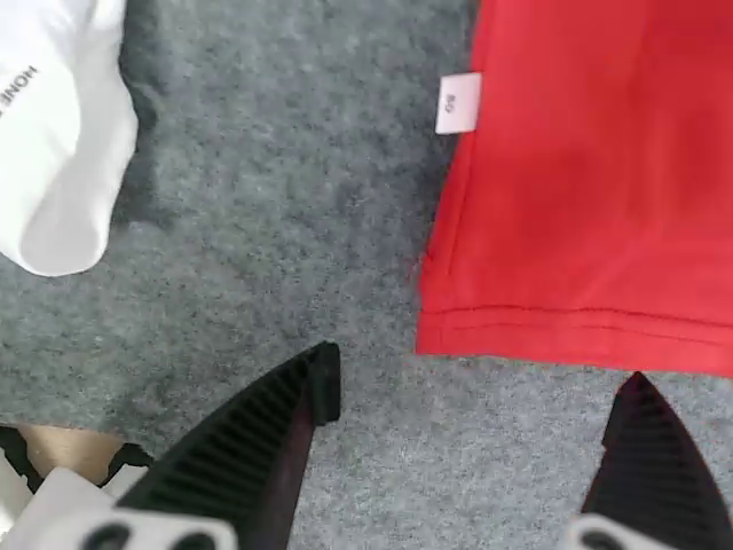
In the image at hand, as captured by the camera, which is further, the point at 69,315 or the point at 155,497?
the point at 69,315

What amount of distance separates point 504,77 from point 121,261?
0.138m

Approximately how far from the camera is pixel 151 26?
15.5 centimetres

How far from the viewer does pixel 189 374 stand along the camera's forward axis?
7.77 inches

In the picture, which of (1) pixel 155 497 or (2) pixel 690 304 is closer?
(1) pixel 155 497

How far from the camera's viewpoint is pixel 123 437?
205mm

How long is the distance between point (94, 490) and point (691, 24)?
0.258 meters

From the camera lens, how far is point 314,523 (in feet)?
0.749

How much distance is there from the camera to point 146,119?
164mm

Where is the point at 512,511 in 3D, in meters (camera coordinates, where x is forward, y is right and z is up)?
(0.234, 0.061, -0.106)

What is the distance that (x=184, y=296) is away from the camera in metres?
0.186

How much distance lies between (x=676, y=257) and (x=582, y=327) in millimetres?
37

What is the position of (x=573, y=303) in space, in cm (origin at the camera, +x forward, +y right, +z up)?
(17.3, 6.6, -0.9)

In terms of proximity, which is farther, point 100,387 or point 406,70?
point 100,387

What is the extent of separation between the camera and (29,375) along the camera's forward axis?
0.193m

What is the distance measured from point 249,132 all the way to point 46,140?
0.056 m

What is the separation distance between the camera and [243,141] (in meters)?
0.168

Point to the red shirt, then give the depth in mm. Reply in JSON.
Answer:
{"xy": [585, 206], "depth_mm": 161}
